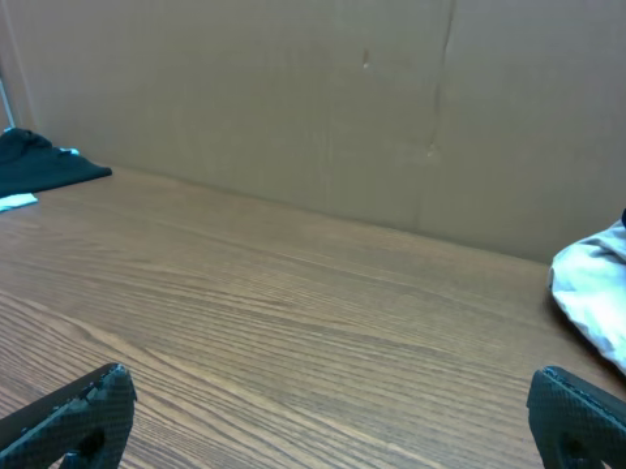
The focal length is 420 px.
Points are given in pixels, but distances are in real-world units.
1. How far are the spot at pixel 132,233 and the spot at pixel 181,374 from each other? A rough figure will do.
0.29 m
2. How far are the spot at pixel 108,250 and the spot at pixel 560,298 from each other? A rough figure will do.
0.52 m
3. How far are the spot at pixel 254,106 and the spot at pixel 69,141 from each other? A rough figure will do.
0.46 m
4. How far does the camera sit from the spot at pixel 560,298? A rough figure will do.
0.43 m
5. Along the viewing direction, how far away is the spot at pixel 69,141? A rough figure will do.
0.87 m
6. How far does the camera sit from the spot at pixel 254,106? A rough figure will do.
0.66 m
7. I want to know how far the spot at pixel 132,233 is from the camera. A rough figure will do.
0.58 m
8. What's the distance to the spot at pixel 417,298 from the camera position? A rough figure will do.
0.48 m
